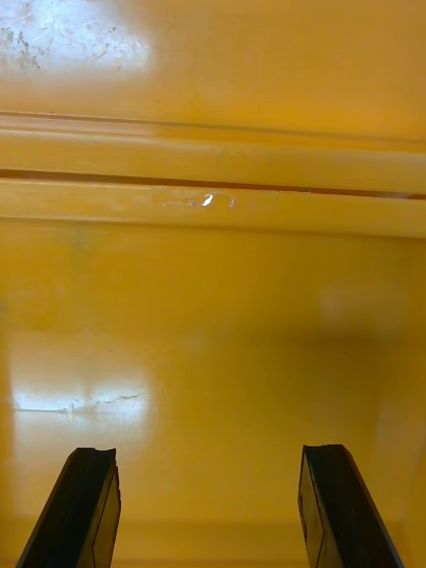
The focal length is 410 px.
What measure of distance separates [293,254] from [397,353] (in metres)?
0.094

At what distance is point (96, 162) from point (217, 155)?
1.74 inches

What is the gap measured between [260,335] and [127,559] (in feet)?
0.684

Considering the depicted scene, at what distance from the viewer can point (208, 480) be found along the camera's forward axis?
0.287 meters

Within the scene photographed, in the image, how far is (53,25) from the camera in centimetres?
18.7

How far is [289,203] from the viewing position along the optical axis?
0.154m

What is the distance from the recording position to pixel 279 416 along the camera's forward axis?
0.880 ft

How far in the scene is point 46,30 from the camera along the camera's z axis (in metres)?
0.187

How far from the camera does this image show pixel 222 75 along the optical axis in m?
0.195

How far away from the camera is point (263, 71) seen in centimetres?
19.5

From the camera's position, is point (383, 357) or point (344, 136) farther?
point (383, 357)

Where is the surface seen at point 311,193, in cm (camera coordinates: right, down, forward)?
(3.7, -3.4, 15.3)

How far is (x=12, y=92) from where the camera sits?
197 mm

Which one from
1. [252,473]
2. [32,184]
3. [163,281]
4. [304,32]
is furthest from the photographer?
[252,473]

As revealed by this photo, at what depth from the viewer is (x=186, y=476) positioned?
0.936 feet

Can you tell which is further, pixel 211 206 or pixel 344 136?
pixel 344 136

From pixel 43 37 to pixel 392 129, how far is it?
177mm

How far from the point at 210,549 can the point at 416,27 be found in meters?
0.356

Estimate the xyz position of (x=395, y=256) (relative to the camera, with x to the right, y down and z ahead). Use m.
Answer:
(0.103, -0.016, 0.231)

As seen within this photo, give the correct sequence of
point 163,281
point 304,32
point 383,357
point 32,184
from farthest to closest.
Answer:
point 383,357, point 163,281, point 304,32, point 32,184

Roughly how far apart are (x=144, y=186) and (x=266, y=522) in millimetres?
266

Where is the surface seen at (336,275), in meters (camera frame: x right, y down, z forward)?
(0.071, -0.005, 0.234)

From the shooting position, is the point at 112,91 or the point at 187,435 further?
the point at 187,435
